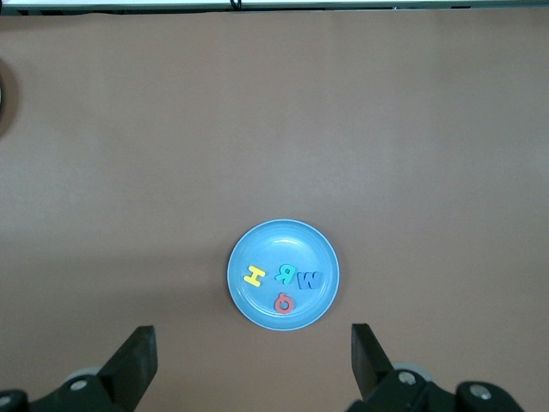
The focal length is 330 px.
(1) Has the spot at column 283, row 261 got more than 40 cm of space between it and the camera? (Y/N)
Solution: Y
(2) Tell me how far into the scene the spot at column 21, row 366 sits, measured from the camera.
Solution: approximately 60.2 cm
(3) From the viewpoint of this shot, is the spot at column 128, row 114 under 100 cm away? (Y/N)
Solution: Y
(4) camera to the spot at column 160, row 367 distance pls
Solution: approximately 60.4 cm
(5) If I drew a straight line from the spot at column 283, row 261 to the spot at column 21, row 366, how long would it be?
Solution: approximately 51.3 cm
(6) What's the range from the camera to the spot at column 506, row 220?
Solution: approximately 61.6 cm
